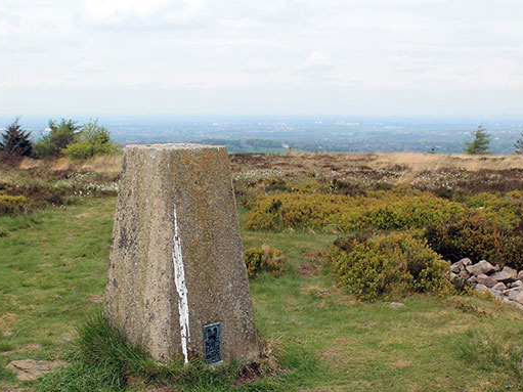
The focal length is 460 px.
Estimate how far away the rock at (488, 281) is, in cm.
833.6
